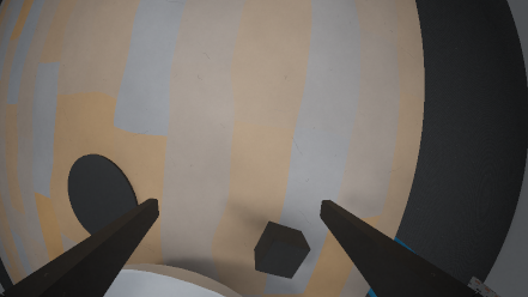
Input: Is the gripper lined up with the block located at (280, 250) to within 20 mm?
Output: No.
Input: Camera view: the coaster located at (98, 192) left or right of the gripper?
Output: Left.
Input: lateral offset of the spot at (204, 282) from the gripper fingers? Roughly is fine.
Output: 28 mm to the left.
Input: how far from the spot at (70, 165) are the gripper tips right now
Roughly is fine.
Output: Approx. 201 mm.
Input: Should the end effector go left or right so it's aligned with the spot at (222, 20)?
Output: Left.
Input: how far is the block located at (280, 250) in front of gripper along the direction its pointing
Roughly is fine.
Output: Approx. 17 mm.
